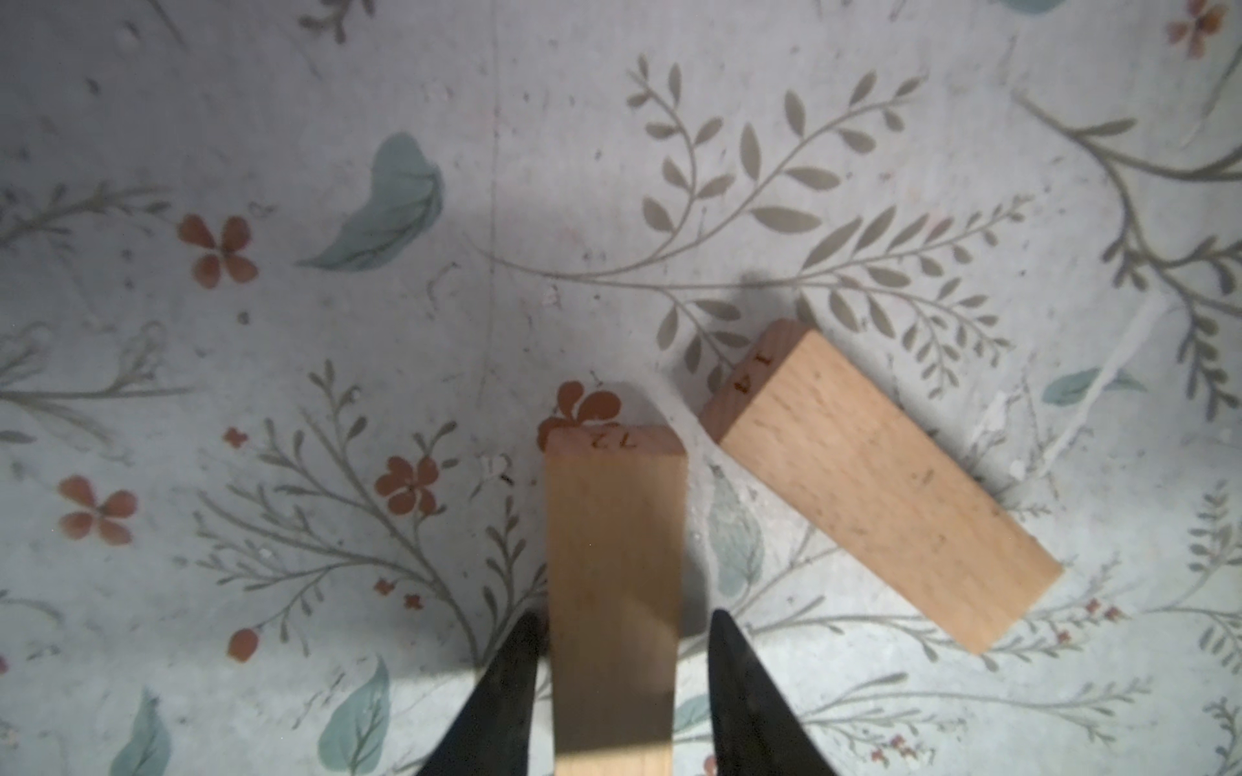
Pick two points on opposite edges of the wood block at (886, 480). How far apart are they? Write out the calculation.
Real span ≈ 2.4 cm
Edges: (833, 539), (927, 437)
Span in the image = √((927 - 833)² + (539 - 437)²) = 139 px
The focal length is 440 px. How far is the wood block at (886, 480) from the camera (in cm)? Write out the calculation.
Distance = focal length × real span / span in the image = 440 × 2.4 / 139 = 7.6 cm
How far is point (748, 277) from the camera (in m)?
0.084
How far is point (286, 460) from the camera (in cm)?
8.4
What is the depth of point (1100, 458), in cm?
10.0
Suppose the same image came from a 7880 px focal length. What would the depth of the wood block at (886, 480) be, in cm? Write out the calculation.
Distance = focal length × real span / span in the image = 7880 × 2.4 / 139 = 136.1 cm
